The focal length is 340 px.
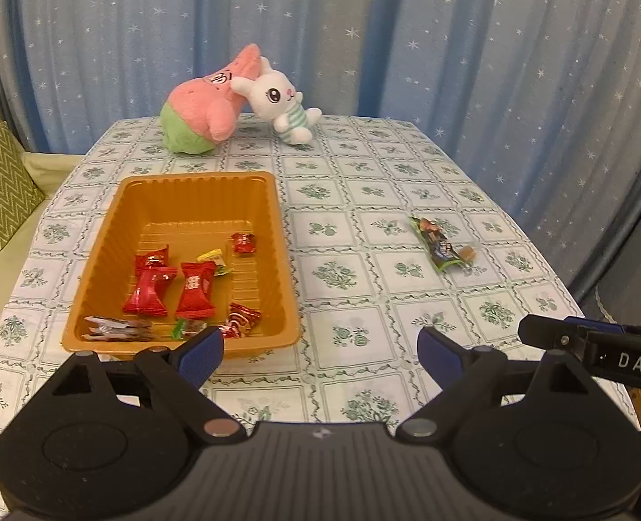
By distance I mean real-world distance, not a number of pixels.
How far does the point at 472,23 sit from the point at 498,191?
0.55 m

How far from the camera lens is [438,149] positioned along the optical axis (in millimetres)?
729

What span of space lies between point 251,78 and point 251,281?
0.41m

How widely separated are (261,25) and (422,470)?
0.96m

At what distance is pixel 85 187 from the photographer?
47.9 cm

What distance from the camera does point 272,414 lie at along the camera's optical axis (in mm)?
283

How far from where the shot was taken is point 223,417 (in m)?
0.07

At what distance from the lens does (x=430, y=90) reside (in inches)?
32.67

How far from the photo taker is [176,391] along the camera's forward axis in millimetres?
72

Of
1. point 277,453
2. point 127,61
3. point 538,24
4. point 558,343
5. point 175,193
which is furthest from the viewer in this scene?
point 127,61

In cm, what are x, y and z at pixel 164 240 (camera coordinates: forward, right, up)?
(42.1, -21.0, 2.6)

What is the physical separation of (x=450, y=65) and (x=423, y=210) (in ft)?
1.85

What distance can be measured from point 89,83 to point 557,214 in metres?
1.80

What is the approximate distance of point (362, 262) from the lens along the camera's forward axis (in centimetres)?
43.8

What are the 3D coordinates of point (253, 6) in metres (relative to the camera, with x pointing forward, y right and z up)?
(0.688, -0.175, 0.661)

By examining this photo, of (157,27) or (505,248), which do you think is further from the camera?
(157,27)

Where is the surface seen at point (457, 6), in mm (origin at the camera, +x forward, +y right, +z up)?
(641, 360, 660)

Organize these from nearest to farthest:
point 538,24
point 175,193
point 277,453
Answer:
point 277,453 → point 175,193 → point 538,24

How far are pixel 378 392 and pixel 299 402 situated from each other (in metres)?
0.08

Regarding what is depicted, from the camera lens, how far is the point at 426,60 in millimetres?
771

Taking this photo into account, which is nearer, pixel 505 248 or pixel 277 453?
pixel 277 453

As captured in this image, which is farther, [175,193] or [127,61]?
[127,61]

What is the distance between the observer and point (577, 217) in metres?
1.04
